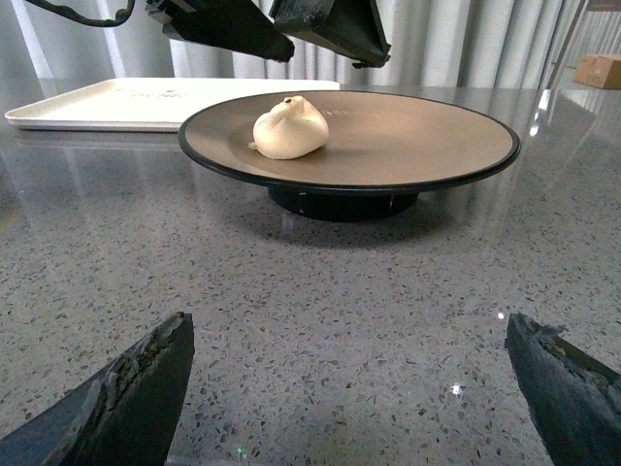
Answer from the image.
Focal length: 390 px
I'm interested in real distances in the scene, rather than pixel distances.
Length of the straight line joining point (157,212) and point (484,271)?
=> About 8.2 in.
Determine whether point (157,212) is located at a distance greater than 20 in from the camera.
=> Nope.
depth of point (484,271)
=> About 8.0 in.
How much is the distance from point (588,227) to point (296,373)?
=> About 8.5 in.
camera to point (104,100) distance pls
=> About 22.0 in.
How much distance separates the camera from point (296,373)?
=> About 5.8 in.
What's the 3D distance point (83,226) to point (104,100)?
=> About 15.7 in.
